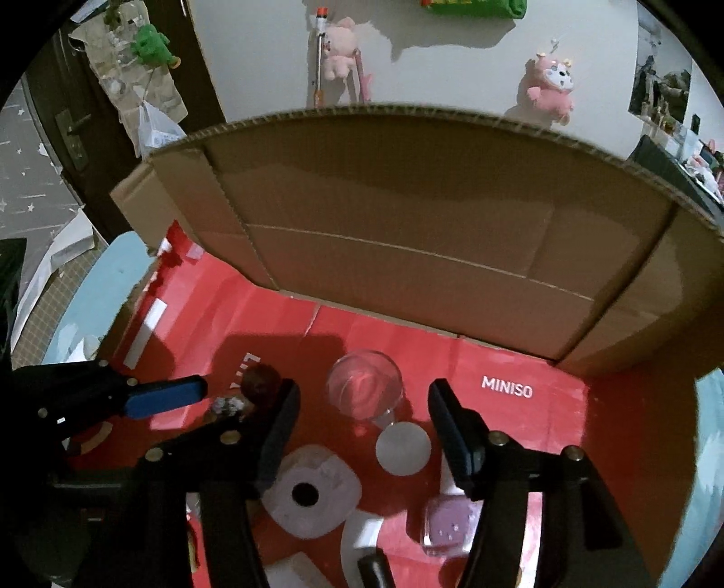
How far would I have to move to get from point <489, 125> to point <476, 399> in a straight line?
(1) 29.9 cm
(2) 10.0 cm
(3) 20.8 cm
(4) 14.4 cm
4
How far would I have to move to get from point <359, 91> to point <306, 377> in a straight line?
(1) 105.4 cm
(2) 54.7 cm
1
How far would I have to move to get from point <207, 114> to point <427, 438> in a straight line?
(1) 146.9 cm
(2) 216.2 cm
1
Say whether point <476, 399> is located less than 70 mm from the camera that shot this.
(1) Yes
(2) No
2
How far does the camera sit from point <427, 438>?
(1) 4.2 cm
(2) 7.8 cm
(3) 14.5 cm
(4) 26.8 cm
3
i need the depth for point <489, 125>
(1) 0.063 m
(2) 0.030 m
1
